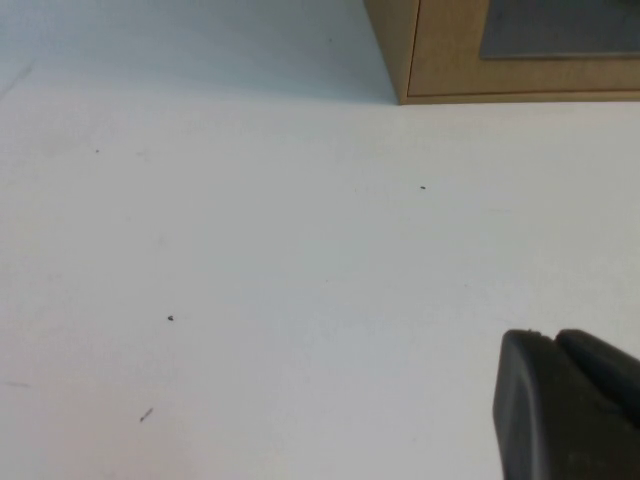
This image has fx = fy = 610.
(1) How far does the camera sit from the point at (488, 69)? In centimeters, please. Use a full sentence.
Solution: The range from the camera to the point at (488, 69) is 43.2 cm.
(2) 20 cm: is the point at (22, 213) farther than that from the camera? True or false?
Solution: True
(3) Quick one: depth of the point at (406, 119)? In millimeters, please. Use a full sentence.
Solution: The z-distance from the camera to the point at (406, 119) is 433 mm.
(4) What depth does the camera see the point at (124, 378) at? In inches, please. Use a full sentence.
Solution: From the lens, the point at (124, 378) is about 10.4 in away.
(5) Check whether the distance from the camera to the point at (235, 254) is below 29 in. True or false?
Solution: True
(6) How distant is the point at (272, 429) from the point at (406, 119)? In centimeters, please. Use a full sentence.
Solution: The vector from the point at (406, 119) to the point at (272, 429) has a length of 26.1 cm.
